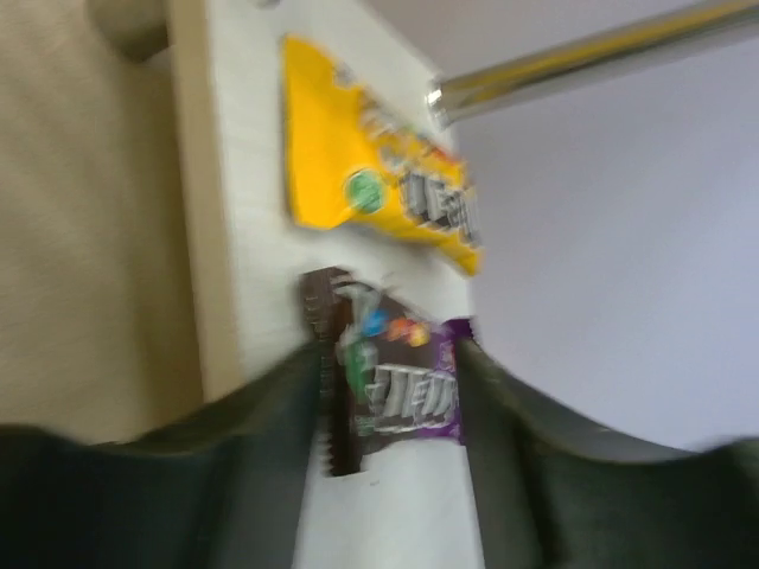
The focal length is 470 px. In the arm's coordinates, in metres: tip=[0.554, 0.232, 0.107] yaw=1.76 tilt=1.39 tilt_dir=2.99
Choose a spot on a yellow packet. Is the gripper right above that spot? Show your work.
Yellow packet: pixel (362, 166)
Where the gripper would land: (372, 349)
Offset right in the picture: about -0.012 m
Offset up in the picture: about 0.061 m
Picture right, in the arm's axes = (cos(yaw), sin(yaw)) = (cos(1.76), sin(1.76)) = (-0.188, 0.982)
Picture up, in the arm's axes = (-sin(yaw), cos(yaw)) = (-0.982, -0.188)
Move = offset right * picture right + offset up * picture up = -0.012 * (-0.188, 0.982) + 0.061 * (-0.982, -0.188) = (-0.058, -0.023) m
Target = tip + move = (0.554, 0.232) + (-0.058, -0.023) = (0.496, 0.209) m
Distance to move = sqrt((-0.058)^2 + (-0.023)^2) = 0.062 m
Lined up (within 0.02 m)? 0.062 >= 0.02, so no
